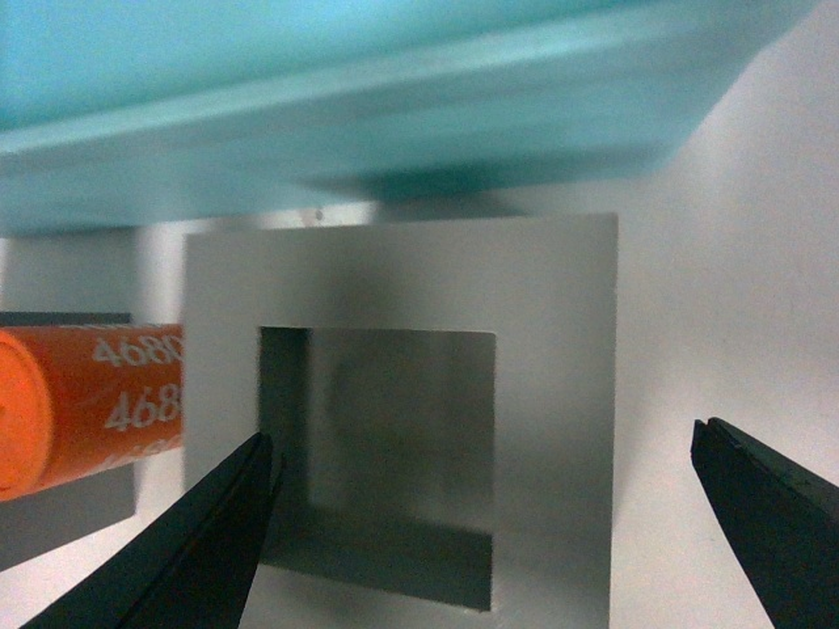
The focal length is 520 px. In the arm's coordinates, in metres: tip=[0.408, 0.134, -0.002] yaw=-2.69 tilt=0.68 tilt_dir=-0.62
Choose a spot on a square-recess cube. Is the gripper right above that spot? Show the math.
Square-recess cube: at (557, 341)
Going straight down, the gripper lands at: (475, 430)
Error right in the picture ≈ 0.018 m
Error up in the picture ≈ 0.019 m
Picture right, in the arm's axes = (cos(yaw), sin(yaw)) = (cos(-2.69), sin(-2.69)) = (-0.900, -0.436)
Picture up, in the arm's axes = (-sin(yaw), cos(yaw)) = (0.436, -0.900)
Move = error right × picture right + error up × picture up = 0.018 × (-0.900, -0.436) + 0.019 × (0.436, -0.900) = (-0.008, -0.025) m
Target = tip + move = (0.408, 0.134) + (-0.008, -0.025) = (0.400, 0.109) m
Distance to move = √((-0.008)² + (-0.025)²) = 0.026 m
Lined up (within 0.02 m)? 0.026 ≥ 0.02, so no
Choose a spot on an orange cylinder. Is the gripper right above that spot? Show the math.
Orange cylinder: at (92, 400)
Going straight down, the gripper lands at: (475, 430)
Error right in the picture ≈ -0.106 m
Error up in the picture ≈ 0.002 m
Picture right, in the arm's axes = (cos(yaw), sin(yaw)) = (cos(-2.69), sin(-2.69)) = (-0.900, -0.436)
Picture up, in the arm's axes = (-sin(yaw), cos(yaw)) = (0.436, -0.900)
Move = error right × picture right + error up × picture up = -0.106 × (-0.900, -0.436) + 0.002 × (0.436, -0.900) = (0.096, 0.044) m
Target = tip + move = (0.408, 0.134) + (0.096, 0.044) = (0.504, 0.178) m
Distance to move = √(0.096² + 0.044²) = 0.106 m
Lined up (within 0.02 m)? 0.106 ≥ 0.02, so no
